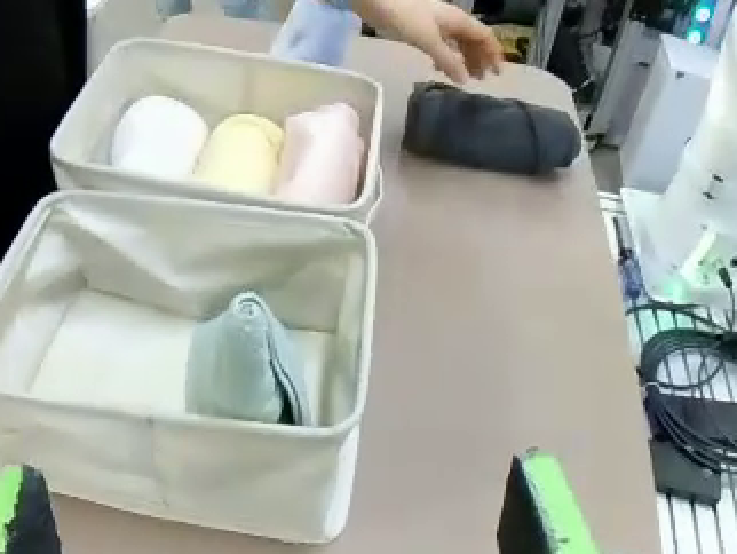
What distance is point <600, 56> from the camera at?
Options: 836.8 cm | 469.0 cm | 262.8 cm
262.8 cm
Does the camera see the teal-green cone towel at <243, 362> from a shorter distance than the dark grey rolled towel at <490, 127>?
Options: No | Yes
Yes
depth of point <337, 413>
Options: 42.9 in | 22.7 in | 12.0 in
22.7 in
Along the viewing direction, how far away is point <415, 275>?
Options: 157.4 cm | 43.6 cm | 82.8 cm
82.8 cm
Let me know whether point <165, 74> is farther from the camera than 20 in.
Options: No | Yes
Yes
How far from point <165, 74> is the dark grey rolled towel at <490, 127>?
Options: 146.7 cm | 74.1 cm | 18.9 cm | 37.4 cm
37.4 cm
